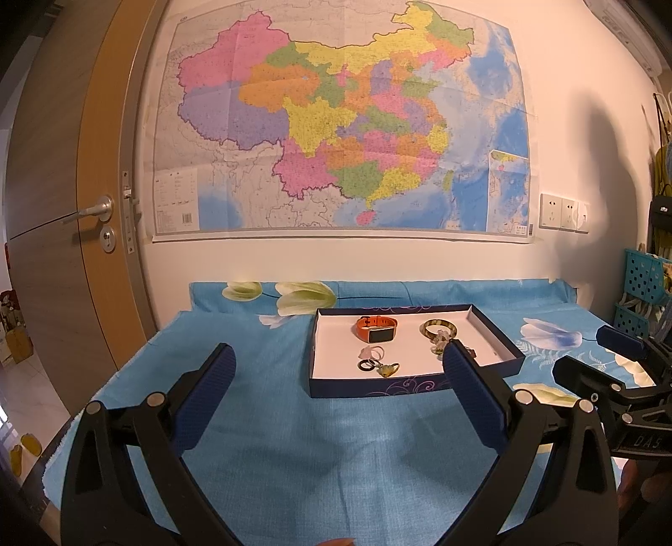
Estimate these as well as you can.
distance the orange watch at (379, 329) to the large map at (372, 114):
0.40 meters
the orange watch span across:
0.06 meters
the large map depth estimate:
0.44 meters
